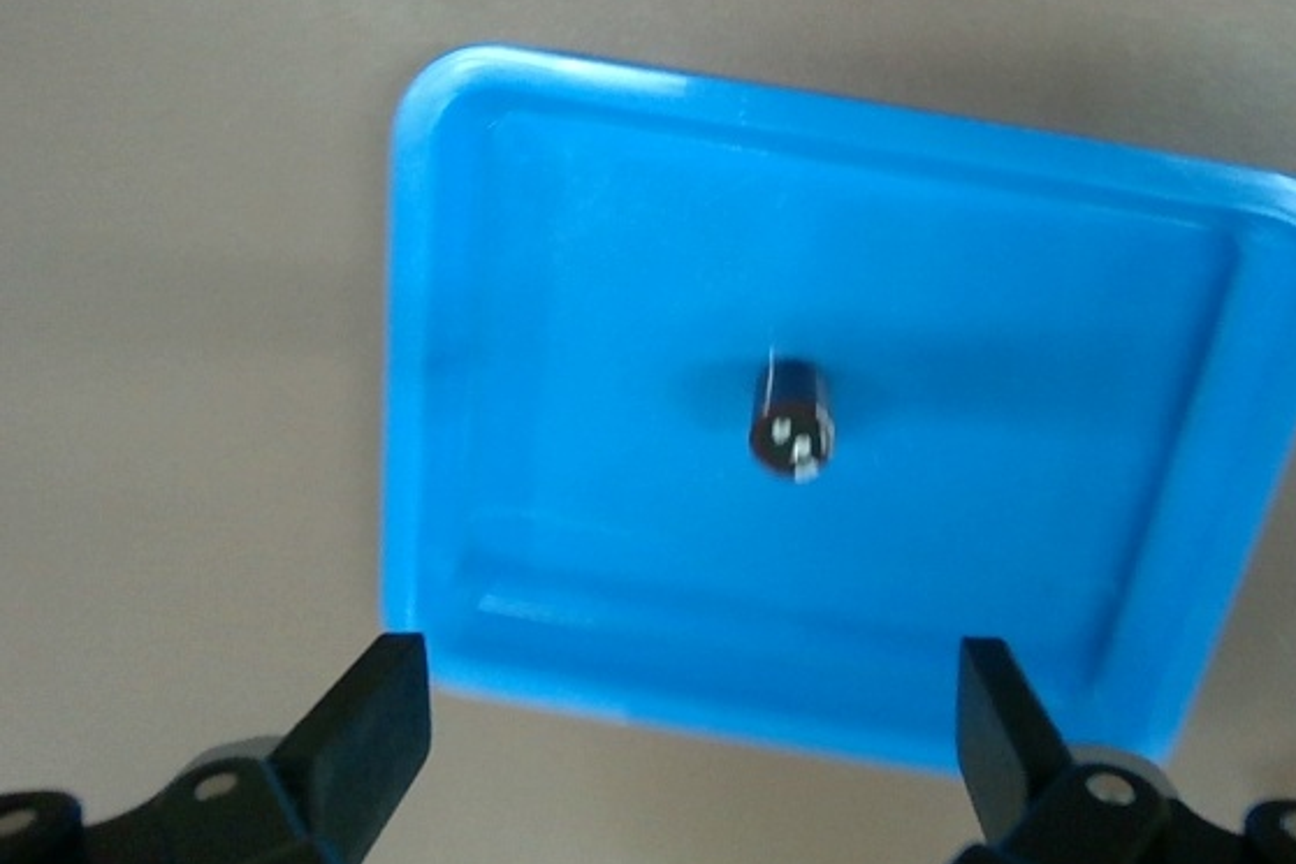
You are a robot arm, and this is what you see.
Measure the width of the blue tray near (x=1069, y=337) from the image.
Around 0.334 m
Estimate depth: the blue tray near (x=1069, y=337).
Around 0.348 m
